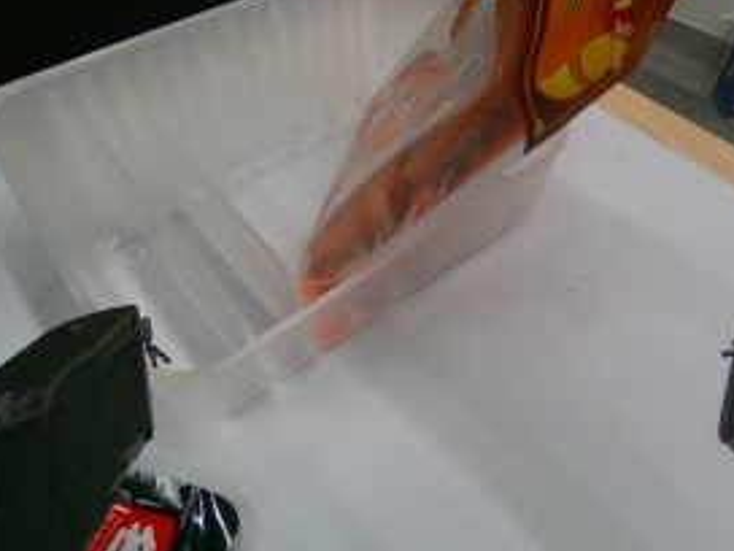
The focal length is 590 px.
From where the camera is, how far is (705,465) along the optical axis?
22.7 cm

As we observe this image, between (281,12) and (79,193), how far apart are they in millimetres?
135

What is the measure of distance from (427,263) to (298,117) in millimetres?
135

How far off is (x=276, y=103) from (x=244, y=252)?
0.294 feet

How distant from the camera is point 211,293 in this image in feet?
0.94

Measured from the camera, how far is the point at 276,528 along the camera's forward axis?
8.58 inches

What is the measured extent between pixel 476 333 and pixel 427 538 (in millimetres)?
94

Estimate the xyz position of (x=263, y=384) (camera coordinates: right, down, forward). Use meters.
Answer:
(-0.043, 0.046, 0.244)

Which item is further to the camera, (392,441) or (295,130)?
(295,130)

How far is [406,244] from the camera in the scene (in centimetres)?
23.2

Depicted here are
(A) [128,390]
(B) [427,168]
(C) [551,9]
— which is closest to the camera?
(A) [128,390]

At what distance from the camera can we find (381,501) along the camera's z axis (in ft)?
0.73

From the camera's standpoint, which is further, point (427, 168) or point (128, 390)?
point (427, 168)

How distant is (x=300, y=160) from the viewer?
349 millimetres

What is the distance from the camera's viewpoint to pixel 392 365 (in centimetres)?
25.9

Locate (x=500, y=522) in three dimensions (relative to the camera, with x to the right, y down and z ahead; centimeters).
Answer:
(5.0, 9.3, 21.6)

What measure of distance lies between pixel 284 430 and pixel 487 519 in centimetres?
8.8

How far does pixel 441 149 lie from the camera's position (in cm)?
20.2

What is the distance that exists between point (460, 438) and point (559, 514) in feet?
0.15

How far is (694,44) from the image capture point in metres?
1.50

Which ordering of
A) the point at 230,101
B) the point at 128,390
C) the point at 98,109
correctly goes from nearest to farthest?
the point at 128,390, the point at 98,109, the point at 230,101

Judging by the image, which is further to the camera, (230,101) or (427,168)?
(230,101)

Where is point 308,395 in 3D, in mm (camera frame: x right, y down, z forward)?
(-25, 52, 252)
